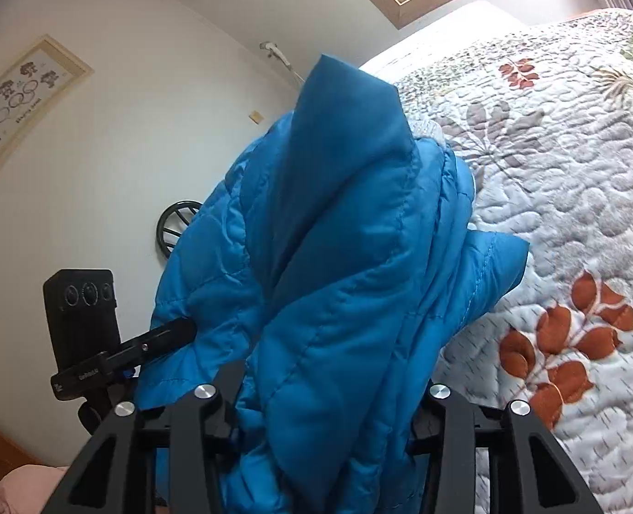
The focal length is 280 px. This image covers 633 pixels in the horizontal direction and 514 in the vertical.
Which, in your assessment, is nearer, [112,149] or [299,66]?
[112,149]

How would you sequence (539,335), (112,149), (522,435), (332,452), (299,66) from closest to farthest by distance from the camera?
(522,435) < (332,452) < (539,335) < (112,149) < (299,66)

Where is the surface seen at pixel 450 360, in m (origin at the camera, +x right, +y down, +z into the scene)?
(0.076, 0.058, 0.140)

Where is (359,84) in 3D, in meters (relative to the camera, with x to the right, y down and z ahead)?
(0.013, -0.054, 0.076)

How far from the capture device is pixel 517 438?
4.8 cm

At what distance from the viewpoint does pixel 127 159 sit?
117.7cm

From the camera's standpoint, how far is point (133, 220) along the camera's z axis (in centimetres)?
117.4

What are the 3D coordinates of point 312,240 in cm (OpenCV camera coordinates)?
(-0.1, -0.5, 8.5)

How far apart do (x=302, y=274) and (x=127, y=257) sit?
1381 millimetres

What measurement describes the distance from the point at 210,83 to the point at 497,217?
6.472 ft

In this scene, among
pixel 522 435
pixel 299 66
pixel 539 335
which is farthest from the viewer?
pixel 299 66

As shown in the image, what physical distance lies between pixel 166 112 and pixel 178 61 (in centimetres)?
47.0

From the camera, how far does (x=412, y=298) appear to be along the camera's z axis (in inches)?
3.00

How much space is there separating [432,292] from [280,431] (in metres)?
0.064

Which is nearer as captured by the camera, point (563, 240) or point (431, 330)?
point (431, 330)

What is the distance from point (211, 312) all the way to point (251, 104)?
1964 millimetres

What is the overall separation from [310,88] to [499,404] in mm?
157

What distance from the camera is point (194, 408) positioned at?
2.59 inches

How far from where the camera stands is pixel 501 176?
18.1 centimetres

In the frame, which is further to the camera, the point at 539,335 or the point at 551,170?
the point at 551,170

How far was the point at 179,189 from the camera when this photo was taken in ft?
4.439

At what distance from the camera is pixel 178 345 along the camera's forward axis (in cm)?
14.3

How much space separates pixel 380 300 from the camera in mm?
74
